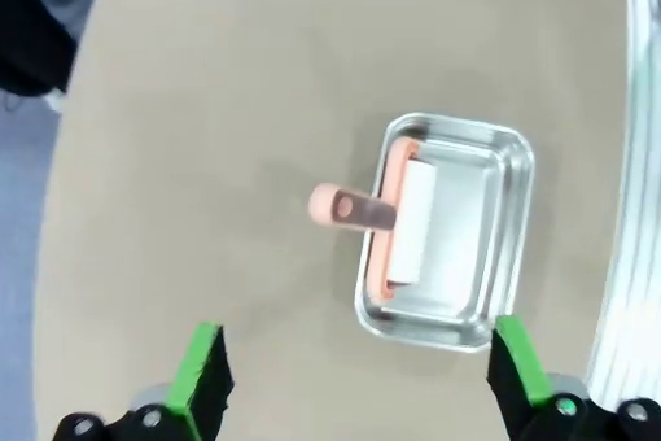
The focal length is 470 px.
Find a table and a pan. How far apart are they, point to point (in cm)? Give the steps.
Table: at (261, 25), depth ≈ 44.2 cm
Pan: at (446, 232), depth ≈ 42.4 cm
Offset in the image plane ≈ 27.0 cm
Depth offset = 44.2 − 42.4 = 1.8 cm
Distance = √(offset in the image plane² + depth offset²) = √(27.0² + 1.8²) = 27.1 cm
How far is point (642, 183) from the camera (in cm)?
56.6
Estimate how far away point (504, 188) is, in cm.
41.7
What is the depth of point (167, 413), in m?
0.095
